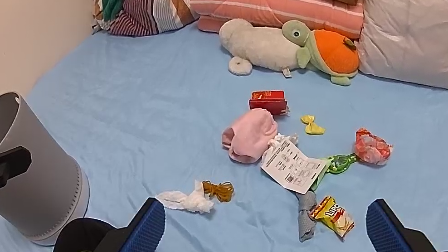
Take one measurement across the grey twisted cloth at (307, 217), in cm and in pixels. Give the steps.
Real size: about 9.2 cm
Edges: (306, 192), (308, 239)
Size in the image = sqrt((308 - 306)^2 + (239 - 192)^2) = 47 px
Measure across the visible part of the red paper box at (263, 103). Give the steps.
Real size: about 9.2 cm
Edges: (248, 103), (287, 103)
Size in the image = 287 - 248 = 39 px
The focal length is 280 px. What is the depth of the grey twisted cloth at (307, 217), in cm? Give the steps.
Distance = focal length * real size / size in the image = 280 * 9.2 / 47 = 54.8 cm
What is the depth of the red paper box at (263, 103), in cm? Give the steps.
Distance = focal length * real size / size in the image = 280 * 9.2 / 39 = 66.1 cm
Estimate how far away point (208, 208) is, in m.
0.527
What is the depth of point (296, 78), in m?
0.814
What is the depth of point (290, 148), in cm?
60.9
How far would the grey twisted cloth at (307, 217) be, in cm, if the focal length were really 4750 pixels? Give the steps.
Distance = focal length * real size / size in the image = 4750 * 9.2 / 47 = 929.8 cm
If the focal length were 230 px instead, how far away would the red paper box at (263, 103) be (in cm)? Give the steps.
Distance = focal length * real size / size in the image = 230 * 9.2 / 39 = 54.3 cm
